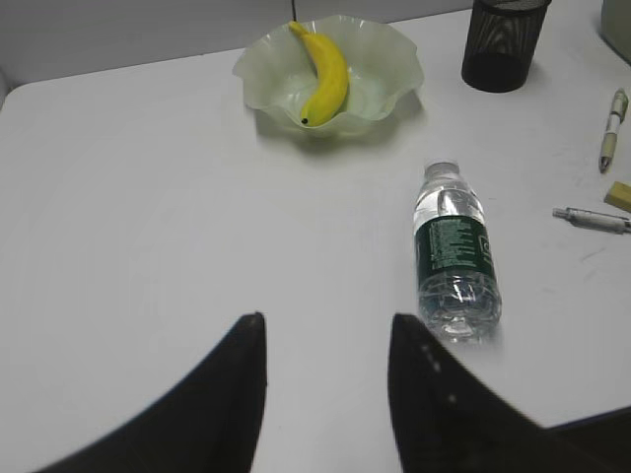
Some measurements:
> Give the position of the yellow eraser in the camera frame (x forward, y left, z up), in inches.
(17.6, -10.9, 0.8)
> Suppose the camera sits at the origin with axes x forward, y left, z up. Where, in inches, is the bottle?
(13.7, -4.0, -2.2)
